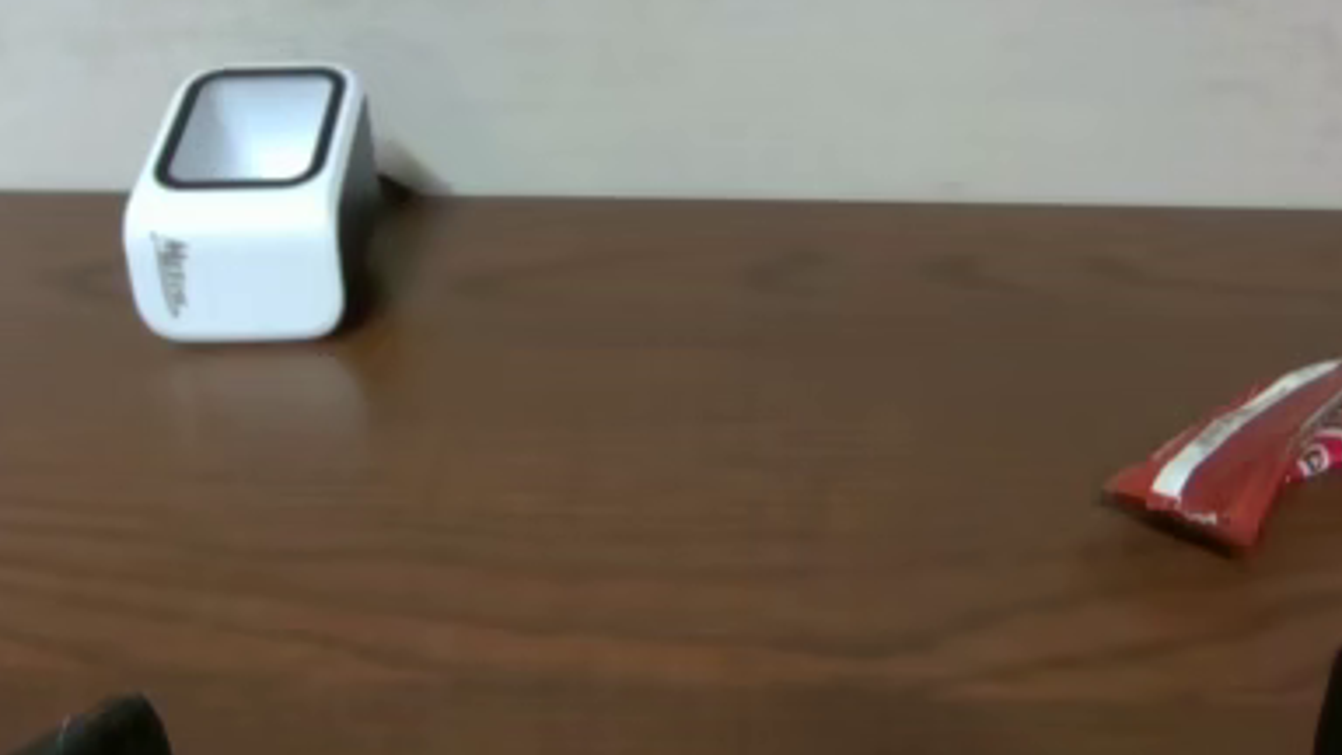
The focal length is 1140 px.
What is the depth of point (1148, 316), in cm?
50.8
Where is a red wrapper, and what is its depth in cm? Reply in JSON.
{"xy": [1298, 428], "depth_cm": 38.3}
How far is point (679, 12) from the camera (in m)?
0.563
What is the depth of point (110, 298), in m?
0.523
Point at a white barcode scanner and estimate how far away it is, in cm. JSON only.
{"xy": [249, 211], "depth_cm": 45.6}
